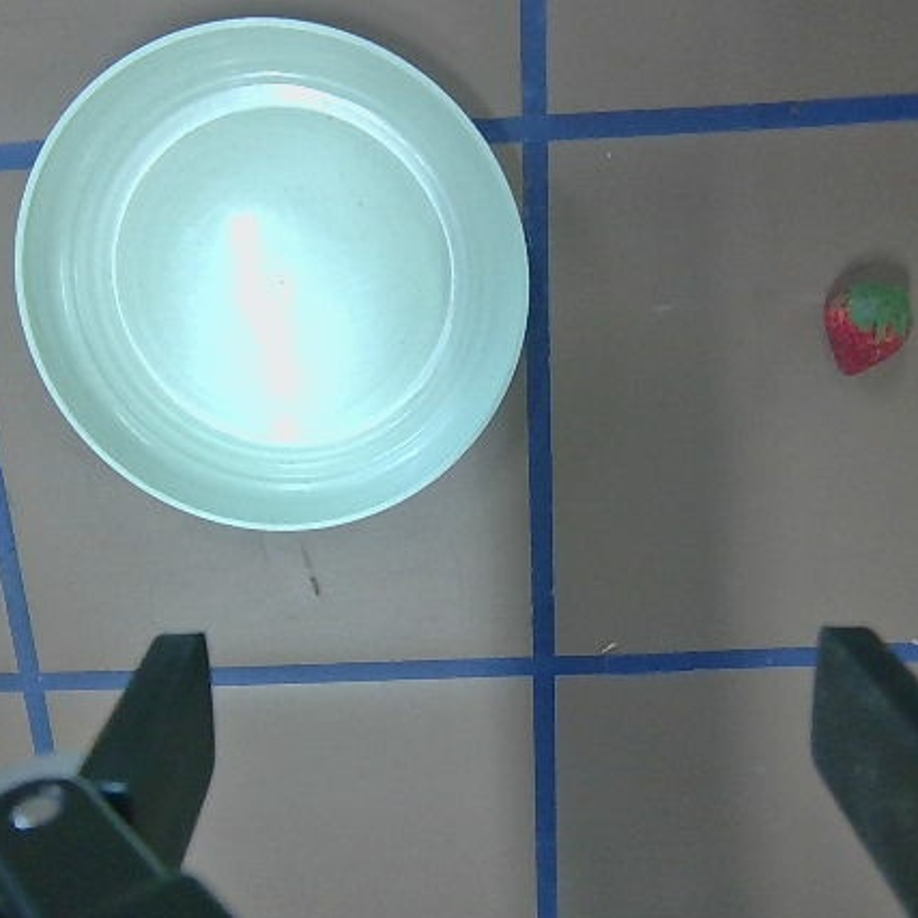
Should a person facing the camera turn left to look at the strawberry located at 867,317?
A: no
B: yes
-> B
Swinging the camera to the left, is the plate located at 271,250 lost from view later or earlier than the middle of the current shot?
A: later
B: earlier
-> A
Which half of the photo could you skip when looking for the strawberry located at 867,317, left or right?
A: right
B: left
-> B
